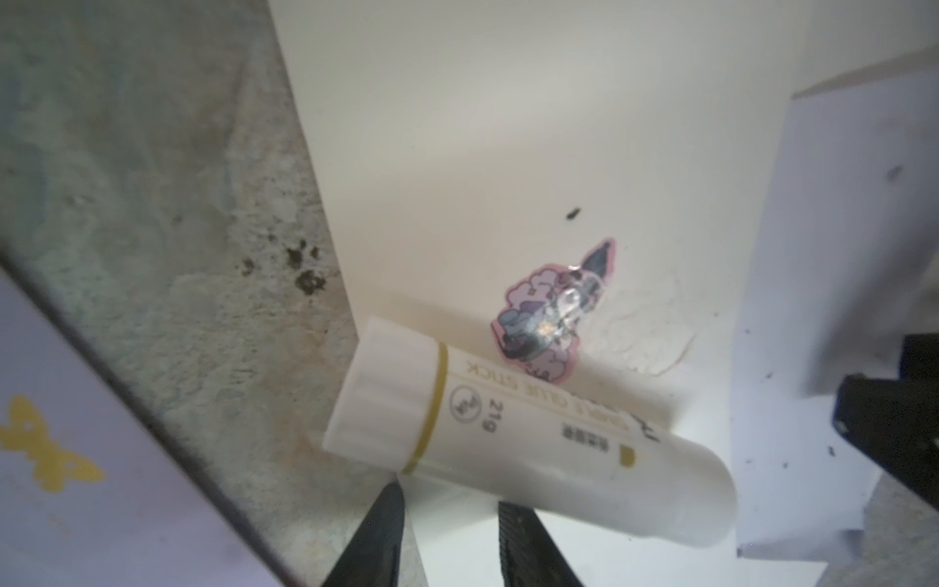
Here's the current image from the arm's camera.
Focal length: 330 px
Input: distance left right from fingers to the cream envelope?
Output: The side offset from the fingertips to the cream envelope works out to 12 millimeters to the right.
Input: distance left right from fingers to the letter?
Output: The side offset from the fingertips to the letter works out to 96 millimeters to the right.
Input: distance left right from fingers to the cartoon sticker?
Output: The side offset from the fingertips to the cartoon sticker works out to 25 millimeters to the right.
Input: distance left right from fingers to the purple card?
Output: The side offset from the fingertips to the purple card works out to 97 millimeters to the left.
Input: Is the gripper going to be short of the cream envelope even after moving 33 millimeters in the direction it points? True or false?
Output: false
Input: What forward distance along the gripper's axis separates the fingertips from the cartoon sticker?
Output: To be level with the cartoon sticker, the gripper must still advance 10 millimeters.
